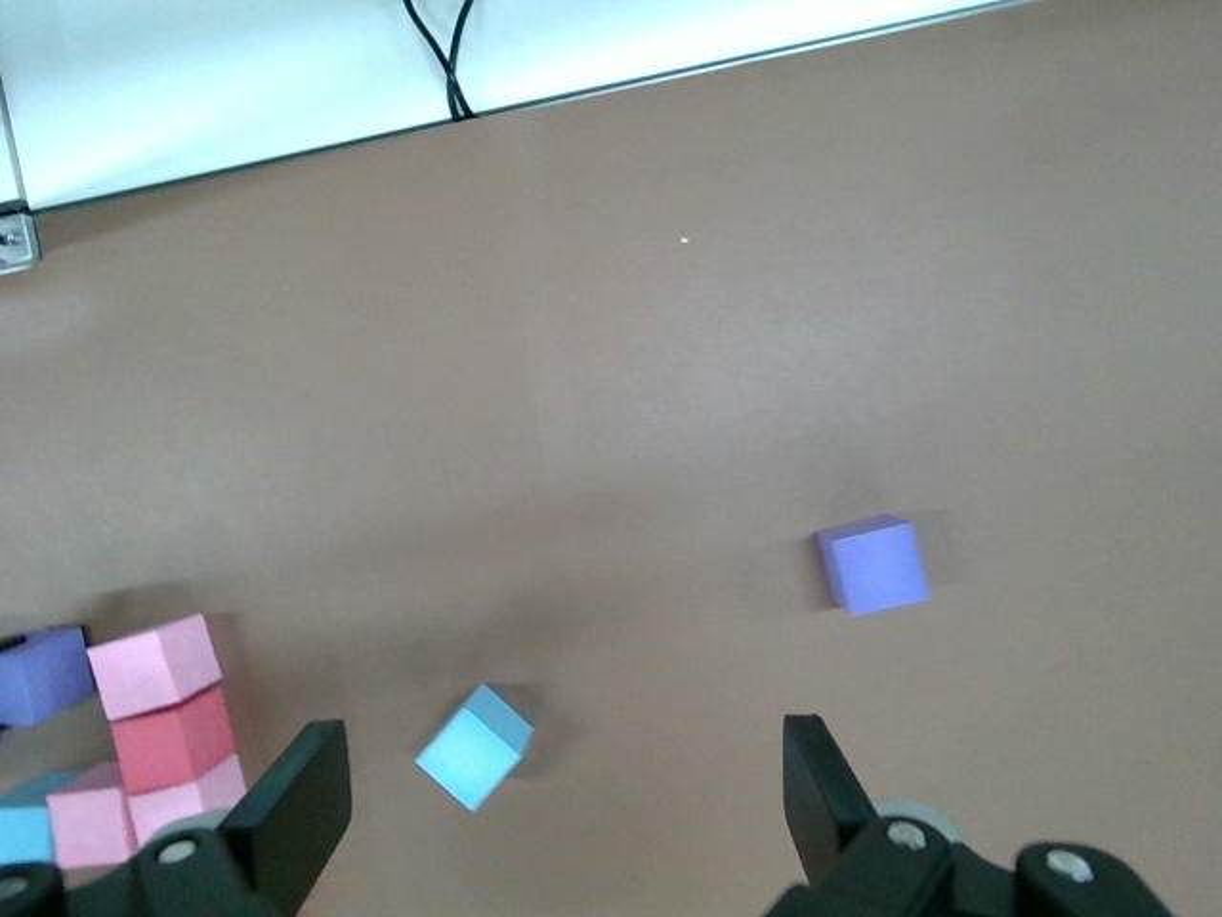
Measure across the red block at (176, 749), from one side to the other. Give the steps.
True span ≈ 6.4 cm
Edge pixels: (162, 709), (189, 783)
Span in the image = √((189 - 162)² + (783 - 709)²) = 79 px
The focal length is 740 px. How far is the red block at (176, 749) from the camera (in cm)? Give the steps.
Depth = focal length × true span / span in the image = 740 × 6.4 / 79 = 59.9 cm
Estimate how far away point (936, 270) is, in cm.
59.5
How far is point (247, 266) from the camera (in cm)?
63.3
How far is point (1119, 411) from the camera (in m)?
0.590
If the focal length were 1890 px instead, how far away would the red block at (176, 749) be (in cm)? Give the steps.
Depth = focal length × true span / span in the image = 1890 × 6.4 / 79 = 153.1 cm
